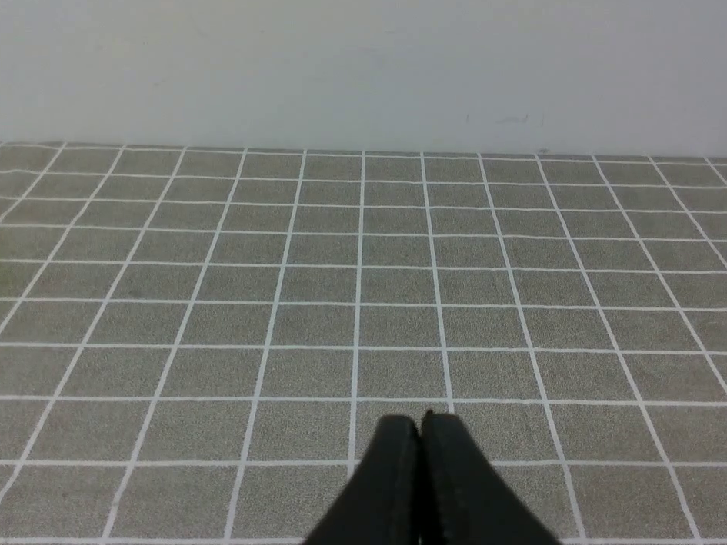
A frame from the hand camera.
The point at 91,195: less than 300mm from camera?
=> no
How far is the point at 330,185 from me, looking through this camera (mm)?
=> about 458mm
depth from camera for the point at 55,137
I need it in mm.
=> about 511mm
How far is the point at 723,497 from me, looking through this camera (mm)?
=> about 254mm
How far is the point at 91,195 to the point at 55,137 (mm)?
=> about 87mm
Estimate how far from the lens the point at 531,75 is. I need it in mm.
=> about 462mm
